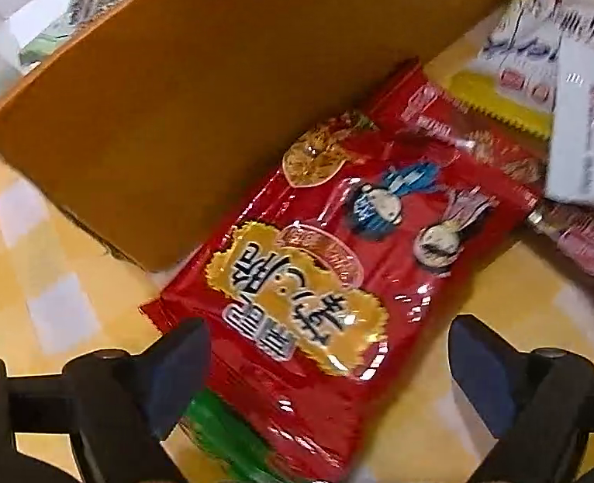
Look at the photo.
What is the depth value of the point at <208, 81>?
16 cm or so.
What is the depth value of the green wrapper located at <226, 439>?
18 cm or so.
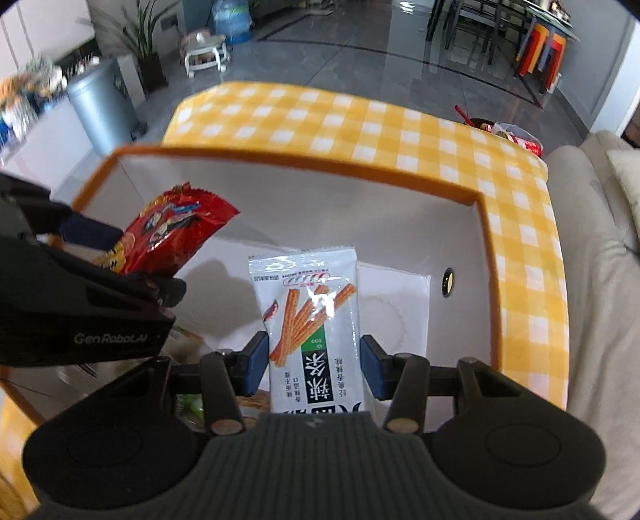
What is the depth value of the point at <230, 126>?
39 cm or so.
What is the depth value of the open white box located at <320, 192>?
20 cm or so.
